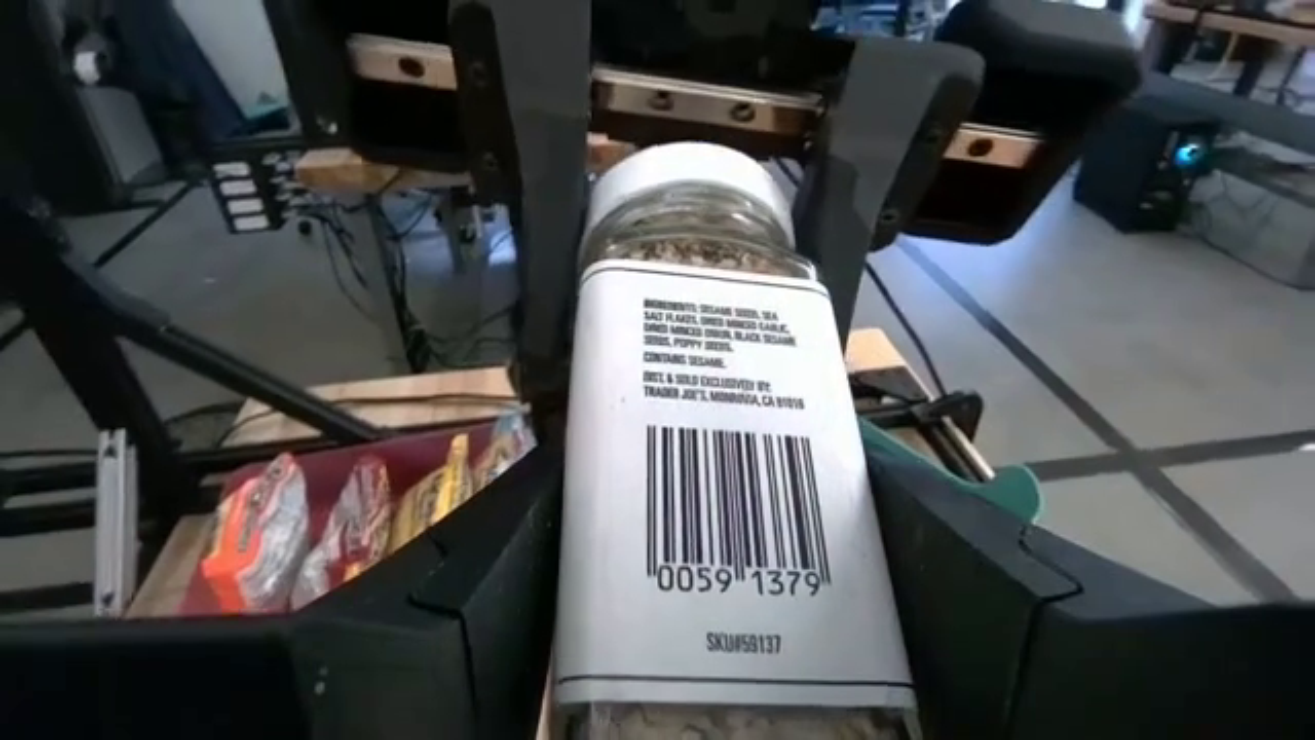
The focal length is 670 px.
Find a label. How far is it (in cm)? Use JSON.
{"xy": [728, 603], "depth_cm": 7.8}
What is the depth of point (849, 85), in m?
0.141
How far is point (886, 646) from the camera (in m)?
0.079
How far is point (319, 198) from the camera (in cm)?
157.3
